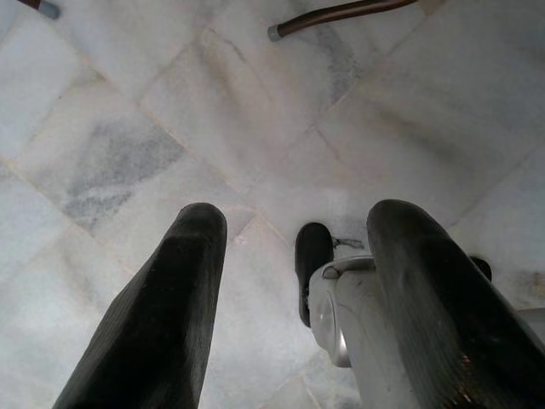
please estimate depth for the surface at (129, 159)
[A] 1.312 m
[B] 0.329 m
[C] 0.657 m
C

ok so the surface at (75, 150) and the surface at (392, 244), which one is further away from the camera in this shot
[A] the surface at (75, 150)
[B] the surface at (392, 244)
A

Estimate the true distance between the surface at (67, 287) and the surface at (392, 244).
[A] 1.493 m
[B] 0.731 m
B

